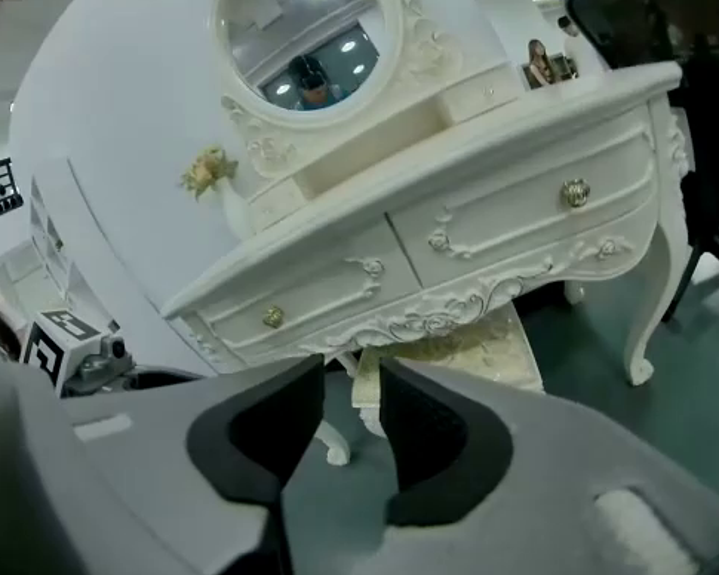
Input: Depth to the spot at (414, 329), please. Use inches.
Output: 12.6
Input: At what distance from the camera does the spot at (387, 300) appear? Use inches.
Output: 11.9
Input: I'd like the distance from the camera to the spot at (196, 190). Use inches.
Output: 21.1
